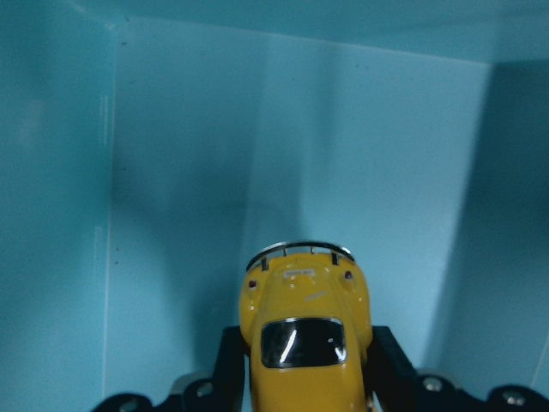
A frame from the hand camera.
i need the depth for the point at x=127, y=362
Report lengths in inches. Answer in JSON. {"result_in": 8.1}
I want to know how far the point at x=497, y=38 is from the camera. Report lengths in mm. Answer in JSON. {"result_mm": 132}
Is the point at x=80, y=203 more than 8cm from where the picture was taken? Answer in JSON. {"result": true}
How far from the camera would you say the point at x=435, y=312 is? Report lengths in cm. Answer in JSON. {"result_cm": 19.3}
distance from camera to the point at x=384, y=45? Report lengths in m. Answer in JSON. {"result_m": 0.162}
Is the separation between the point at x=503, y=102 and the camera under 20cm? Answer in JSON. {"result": true}
